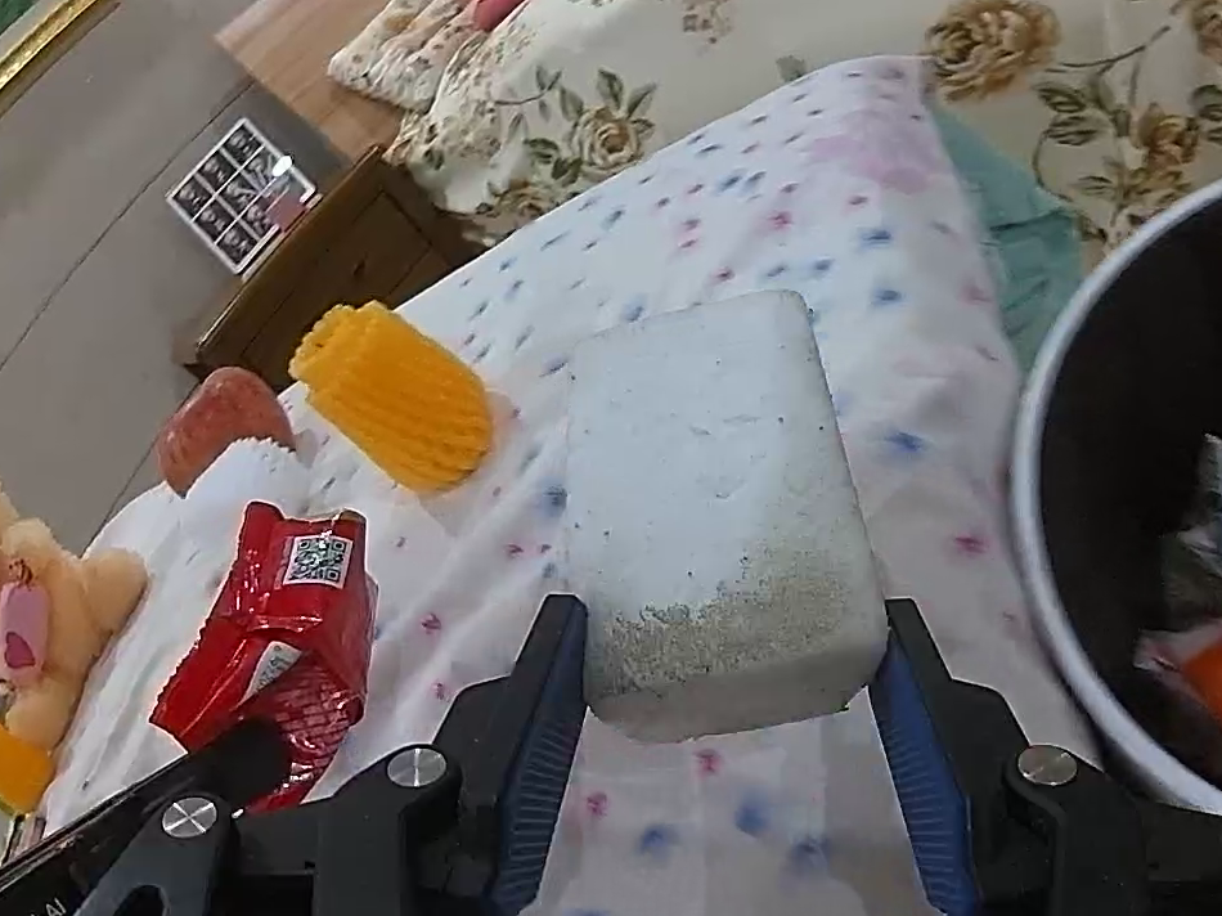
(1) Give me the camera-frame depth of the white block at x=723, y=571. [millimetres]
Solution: 115 mm from the camera.
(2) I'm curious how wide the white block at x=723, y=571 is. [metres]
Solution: Something like 0.046 m.
